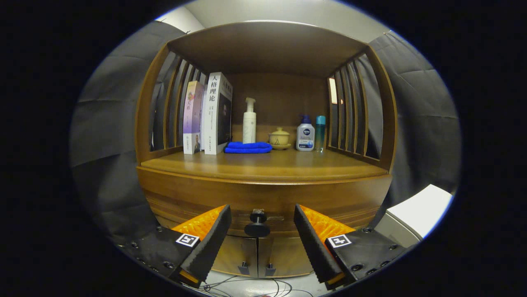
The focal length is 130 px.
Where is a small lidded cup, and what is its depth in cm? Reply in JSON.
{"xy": [279, 137], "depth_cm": 42.2}
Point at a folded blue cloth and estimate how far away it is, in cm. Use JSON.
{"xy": [248, 147], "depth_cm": 36.7}
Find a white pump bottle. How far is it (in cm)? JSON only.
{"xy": [249, 121], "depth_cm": 41.0}
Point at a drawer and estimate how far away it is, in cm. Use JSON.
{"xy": [263, 202], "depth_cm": 18.9}
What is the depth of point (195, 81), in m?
0.279
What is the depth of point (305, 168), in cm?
24.2
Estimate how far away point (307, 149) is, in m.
0.429
